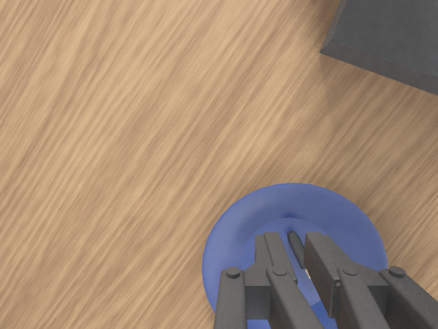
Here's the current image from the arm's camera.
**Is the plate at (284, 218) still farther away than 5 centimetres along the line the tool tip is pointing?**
Yes.

